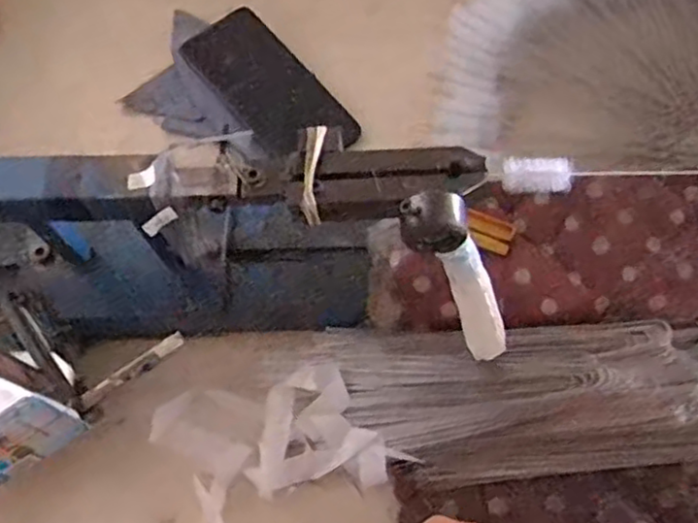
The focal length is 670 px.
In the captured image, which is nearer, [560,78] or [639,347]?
[639,347]

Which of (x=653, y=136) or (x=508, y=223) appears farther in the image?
(x=653, y=136)

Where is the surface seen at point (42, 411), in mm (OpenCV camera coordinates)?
(-172, 85, 397)

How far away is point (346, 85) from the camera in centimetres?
61.8

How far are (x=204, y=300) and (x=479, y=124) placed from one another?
0.263 m

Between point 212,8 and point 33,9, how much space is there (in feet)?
0.558

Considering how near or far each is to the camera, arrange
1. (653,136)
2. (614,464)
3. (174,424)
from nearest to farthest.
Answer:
(614,464) → (174,424) → (653,136)

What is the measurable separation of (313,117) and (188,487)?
0.318 metres

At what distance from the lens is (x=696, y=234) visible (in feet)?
1.534

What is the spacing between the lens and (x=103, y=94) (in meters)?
0.661

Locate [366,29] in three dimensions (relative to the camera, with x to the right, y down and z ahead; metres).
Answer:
(0.017, -0.216, 0.636)

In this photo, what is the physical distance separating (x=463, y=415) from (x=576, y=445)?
3.18 inches

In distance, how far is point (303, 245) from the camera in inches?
20.07

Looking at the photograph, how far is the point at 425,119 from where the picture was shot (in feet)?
1.900

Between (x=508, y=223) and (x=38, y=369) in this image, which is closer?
(x=38, y=369)

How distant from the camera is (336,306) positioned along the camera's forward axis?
20.28 inches

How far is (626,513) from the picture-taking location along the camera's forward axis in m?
0.443

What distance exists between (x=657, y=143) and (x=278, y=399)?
1.271ft

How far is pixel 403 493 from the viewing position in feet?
1.525

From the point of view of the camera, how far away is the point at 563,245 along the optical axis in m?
0.475

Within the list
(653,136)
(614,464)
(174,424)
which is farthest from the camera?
(653,136)

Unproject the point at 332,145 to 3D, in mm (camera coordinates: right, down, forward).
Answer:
(-9, -70, 411)

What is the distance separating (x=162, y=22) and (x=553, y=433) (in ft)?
1.741
